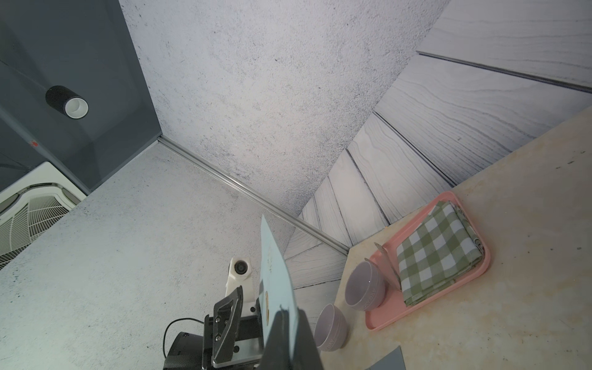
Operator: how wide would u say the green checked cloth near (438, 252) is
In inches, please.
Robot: About 6.3 in.
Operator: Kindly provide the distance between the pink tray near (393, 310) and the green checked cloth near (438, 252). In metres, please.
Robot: About 0.148 m.
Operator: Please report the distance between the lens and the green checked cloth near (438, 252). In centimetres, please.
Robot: About 39.8 cm.
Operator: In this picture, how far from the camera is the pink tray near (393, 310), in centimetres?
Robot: About 44.1 cm.
